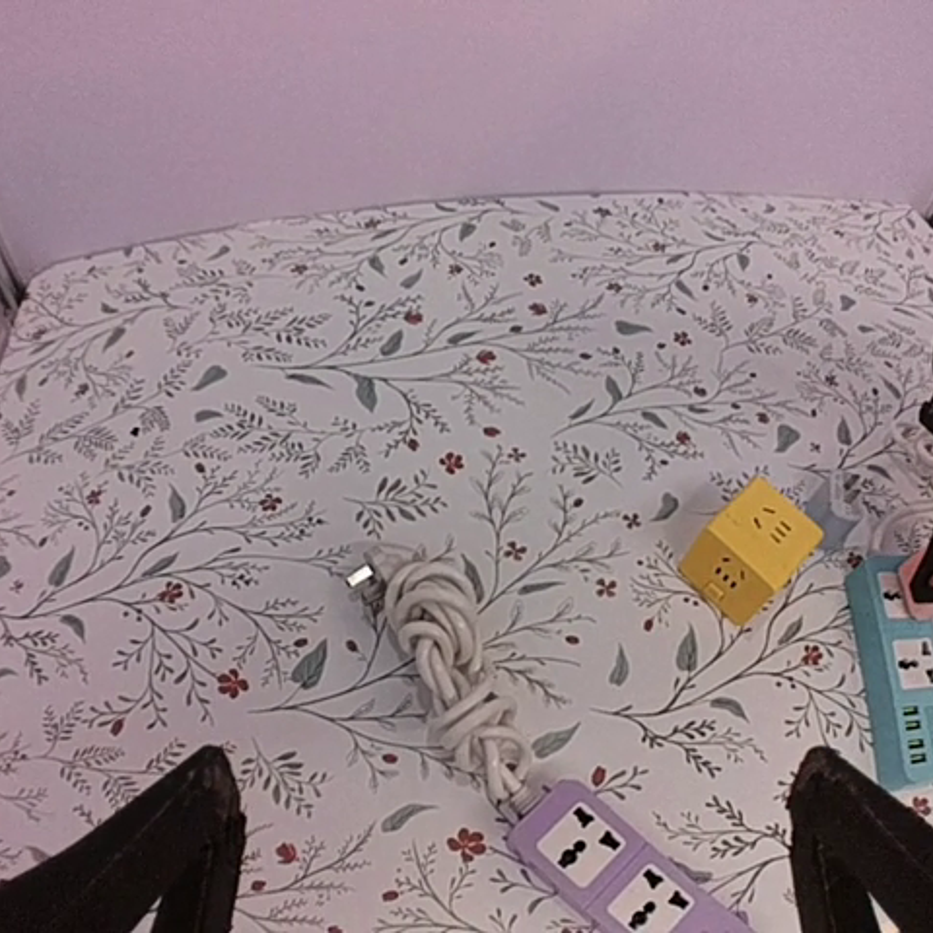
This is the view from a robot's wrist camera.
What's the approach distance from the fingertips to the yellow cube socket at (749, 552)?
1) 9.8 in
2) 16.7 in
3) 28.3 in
1
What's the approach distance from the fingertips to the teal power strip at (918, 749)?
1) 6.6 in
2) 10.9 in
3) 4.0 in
1
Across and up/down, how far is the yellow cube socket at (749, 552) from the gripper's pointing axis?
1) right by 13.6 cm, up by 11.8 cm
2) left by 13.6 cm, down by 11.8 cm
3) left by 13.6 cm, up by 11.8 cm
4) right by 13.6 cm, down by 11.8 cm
4
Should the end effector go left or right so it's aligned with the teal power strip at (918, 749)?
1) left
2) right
2
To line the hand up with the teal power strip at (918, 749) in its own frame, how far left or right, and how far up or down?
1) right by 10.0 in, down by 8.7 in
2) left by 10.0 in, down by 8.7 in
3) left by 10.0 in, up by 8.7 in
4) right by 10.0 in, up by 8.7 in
1
